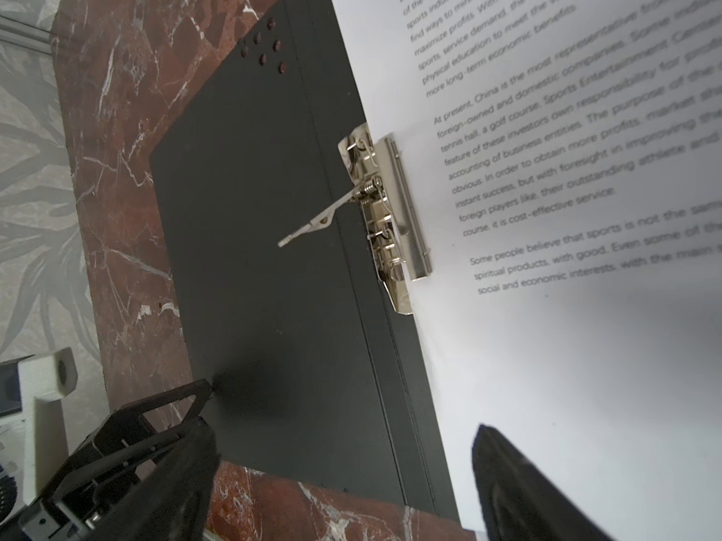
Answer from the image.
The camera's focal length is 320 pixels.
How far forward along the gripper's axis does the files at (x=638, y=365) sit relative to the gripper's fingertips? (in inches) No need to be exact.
1 inch.
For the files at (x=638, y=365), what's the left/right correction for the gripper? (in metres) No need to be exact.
Right by 0.11 metres.
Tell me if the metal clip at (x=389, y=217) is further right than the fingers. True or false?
True.
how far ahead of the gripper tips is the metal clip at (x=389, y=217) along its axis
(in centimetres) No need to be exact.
11 centimetres.
